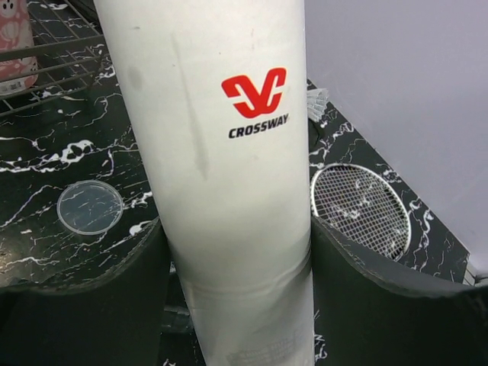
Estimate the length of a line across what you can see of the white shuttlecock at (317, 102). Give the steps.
Physical span ≈ 6.1 cm
Endpoints: (317, 88), (317, 121)
Span in pixels = 121 - 88 = 33 px
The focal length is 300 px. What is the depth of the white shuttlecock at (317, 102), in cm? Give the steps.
Depth = focal length · physical span / span in pixels = 300 · 6.1 / 33 = 55.5 cm
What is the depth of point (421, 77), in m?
0.546
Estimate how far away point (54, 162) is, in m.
0.346
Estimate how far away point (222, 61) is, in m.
0.077
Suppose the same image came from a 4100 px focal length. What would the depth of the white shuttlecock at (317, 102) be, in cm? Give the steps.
Depth = focal length · physical span / span in pixels = 4100 · 6.1 / 33 = 757.9 cm
